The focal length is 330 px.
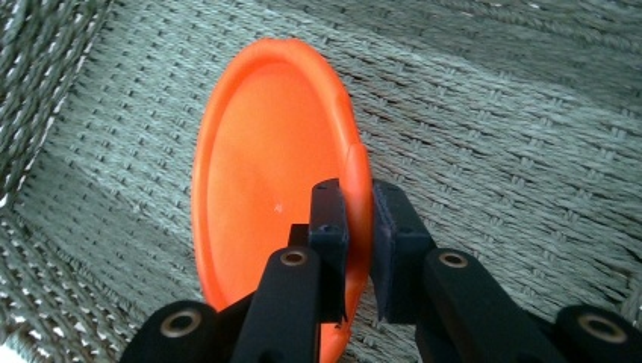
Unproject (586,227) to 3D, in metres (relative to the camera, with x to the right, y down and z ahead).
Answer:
(0.120, 0.021, 0.147)

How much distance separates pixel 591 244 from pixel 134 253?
0.856ft

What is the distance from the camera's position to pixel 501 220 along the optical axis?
15.7 centimetres

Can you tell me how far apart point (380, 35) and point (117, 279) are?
9.19 inches

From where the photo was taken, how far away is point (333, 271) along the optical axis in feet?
0.245

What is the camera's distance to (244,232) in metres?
0.171

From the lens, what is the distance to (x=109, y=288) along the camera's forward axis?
0.742ft

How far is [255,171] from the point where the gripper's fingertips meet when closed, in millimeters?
73

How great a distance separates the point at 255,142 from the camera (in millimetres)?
171

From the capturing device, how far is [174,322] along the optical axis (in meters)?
0.055

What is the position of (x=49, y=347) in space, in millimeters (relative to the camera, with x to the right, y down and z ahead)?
(-135, 83, 163)

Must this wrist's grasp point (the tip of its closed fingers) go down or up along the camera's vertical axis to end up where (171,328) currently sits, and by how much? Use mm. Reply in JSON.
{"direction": "down", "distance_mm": 17}

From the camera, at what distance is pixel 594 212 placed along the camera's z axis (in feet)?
0.480

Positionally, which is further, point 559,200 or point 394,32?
point 394,32

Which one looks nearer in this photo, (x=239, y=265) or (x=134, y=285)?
(x=239, y=265)

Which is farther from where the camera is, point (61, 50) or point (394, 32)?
point (61, 50)

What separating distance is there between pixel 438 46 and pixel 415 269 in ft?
0.476

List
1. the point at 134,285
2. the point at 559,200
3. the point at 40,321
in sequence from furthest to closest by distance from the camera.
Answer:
the point at 134,285 > the point at 40,321 > the point at 559,200

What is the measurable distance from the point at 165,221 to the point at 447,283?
7.98 inches

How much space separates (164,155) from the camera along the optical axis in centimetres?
22.6

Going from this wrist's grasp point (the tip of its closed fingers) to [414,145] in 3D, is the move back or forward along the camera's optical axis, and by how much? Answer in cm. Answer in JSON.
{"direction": "forward", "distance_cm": 6.2}

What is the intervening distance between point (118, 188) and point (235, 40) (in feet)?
0.439

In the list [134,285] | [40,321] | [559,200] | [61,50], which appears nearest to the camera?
[559,200]

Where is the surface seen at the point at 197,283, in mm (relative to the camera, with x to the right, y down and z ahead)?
(-77, 64, 205)

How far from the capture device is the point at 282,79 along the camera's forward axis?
0.522 feet

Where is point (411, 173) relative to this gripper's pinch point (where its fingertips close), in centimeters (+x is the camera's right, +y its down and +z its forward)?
(3.9, -1.1, 6.1)
